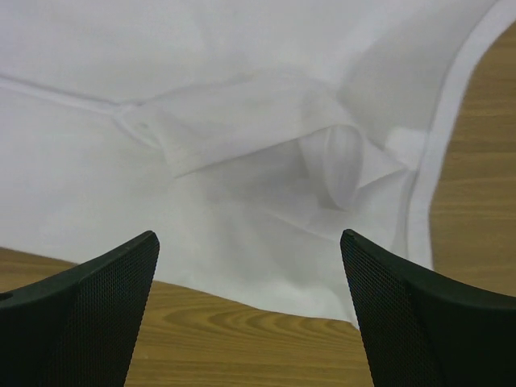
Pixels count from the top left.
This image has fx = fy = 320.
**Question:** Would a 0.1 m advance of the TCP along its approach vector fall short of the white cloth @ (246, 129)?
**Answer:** No.

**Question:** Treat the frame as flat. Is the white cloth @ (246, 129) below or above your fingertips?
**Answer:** Above.

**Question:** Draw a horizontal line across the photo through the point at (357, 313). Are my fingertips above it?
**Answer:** Yes.

